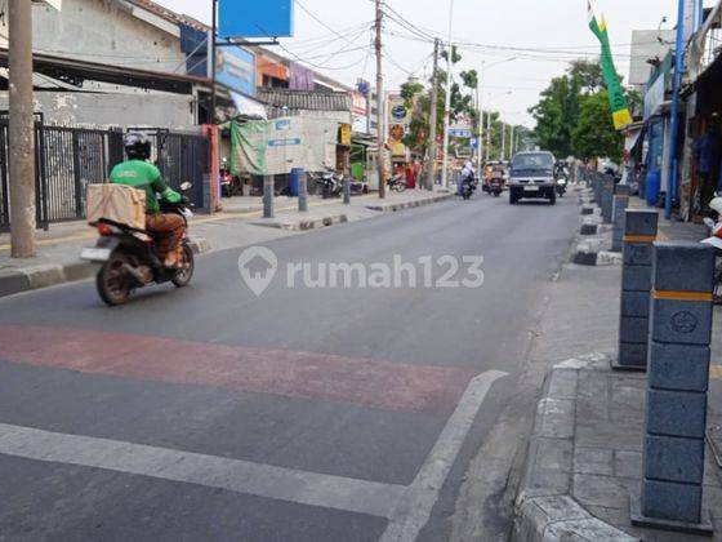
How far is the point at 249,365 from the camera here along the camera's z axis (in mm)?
6355

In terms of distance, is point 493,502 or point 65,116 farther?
point 65,116

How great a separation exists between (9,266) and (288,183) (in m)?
24.0

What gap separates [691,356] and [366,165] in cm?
4135

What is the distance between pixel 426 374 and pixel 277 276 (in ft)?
17.3

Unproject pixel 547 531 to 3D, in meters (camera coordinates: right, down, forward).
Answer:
(0.76, 1.06, 3.31)

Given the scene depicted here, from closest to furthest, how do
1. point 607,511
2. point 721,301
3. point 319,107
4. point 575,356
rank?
point 607,511 < point 575,356 < point 721,301 < point 319,107

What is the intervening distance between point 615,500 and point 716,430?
4.31 ft

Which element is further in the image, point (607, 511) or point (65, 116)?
point (65, 116)

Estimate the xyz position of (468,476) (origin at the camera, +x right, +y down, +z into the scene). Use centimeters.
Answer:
(58, 111, 437)

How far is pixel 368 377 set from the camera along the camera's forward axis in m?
6.10

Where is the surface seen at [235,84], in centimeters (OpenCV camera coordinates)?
(-496, -735, 3197)

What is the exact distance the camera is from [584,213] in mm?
24953

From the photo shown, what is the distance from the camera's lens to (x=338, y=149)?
1460 inches

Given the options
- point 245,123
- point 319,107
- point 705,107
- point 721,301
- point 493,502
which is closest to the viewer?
point 493,502

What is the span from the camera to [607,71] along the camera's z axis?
83.3 feet

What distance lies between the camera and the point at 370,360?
661cm

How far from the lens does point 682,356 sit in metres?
3.15

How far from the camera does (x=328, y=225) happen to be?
21187 mm

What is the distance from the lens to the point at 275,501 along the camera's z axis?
12.8ft

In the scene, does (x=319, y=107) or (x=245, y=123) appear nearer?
(x=245, y=123)

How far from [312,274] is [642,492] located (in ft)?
27.3

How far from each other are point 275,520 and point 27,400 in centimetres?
246
